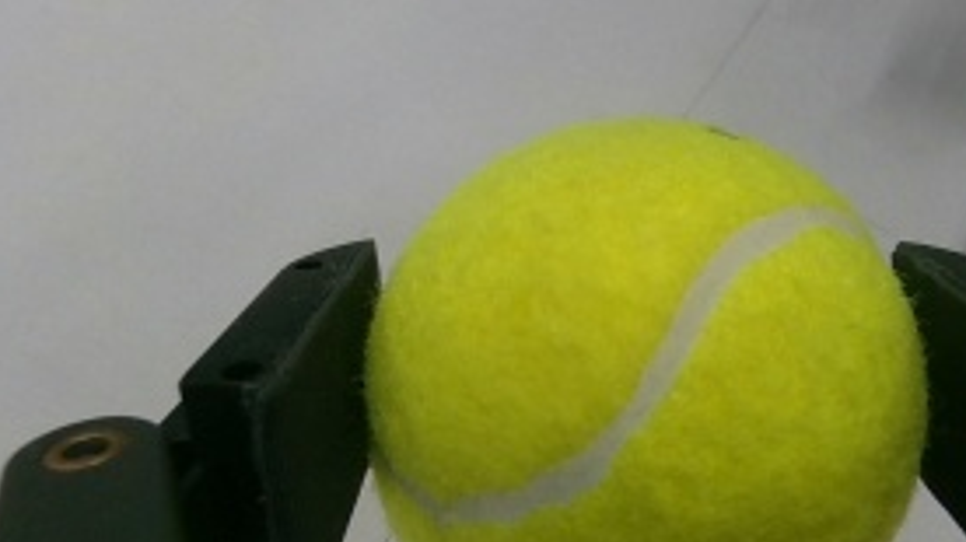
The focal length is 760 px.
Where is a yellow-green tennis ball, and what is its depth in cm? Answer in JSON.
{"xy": [649, 365], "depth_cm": 7.5}
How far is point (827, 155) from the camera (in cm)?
23.4
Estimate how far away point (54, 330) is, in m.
0.16
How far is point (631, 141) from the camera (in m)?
0.09
